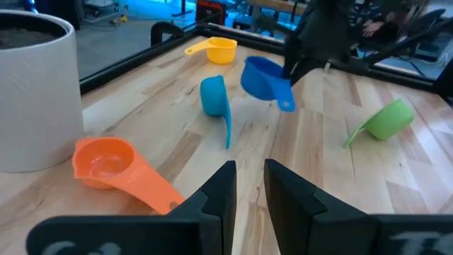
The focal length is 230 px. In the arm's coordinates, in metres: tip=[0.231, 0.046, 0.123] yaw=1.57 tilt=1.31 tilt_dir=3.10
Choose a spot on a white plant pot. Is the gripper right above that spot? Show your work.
White plant pot: at (35, 92)
Spot straight below the gripper: below the picture
Offset right in the picture ≈ -0.187 m
Offset up in the picture ≈ 0.113 m
Picture right, in the arm's axes = (cos(yaw), sin(yaw)) = (cos(1.57), sin(1.57)) = (0.001, 1.000)
Picture up, in the arm's axes = (-sin(yaw), cos(yaw)) = (-1.000, 0.001)
Move = offset right · picture right + offset up · picture up = -0.187 · (0.001, 1.000) + 0.113 · (-1.000, 0.001) = (-0.113, -0.187) m
New position = tip + move = (0.231, 0.046) + (-0.113, -0.187) = (0.118, -0.141) m
Length of the move = √((-0.113)² + (-0.187)²) = 0.218 m
Lined up (within 0.02 m)? 0.218 ≥ 0.02, so no
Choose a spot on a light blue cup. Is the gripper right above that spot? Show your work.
Light blue cup: at (214, 95)
Spot straight below the gripper: below the picture
Offset right in the picture ≈ -0.019 m
Offset up in the picture ≈ 0.242 m
Picture right, in the arm's axes = (cos(yaw), sin(yaw)) = (cos(1.57), sin(1.57)) = (0.001, 1.000)
Picture up, in the arm's axes = (-sin(yaw), cos(yaw)) = (-1.000, 0.001)
Move = offset right · picture right + offset up · picture up = -0.019 · (0.001, 1.000) + 0.242 · (-1.000, 0.001) = (-0.242, -0.019) m
New position = tip + move = (0.231, 0.046) + (-0.242, -0.019) = (-0.011, 0.027) m
Length of the move = √((-0.242)² + (-0.019)²) = 0.243 m
Lined up (within 0.02 m)? 0.243 ≥ 0.02, so no
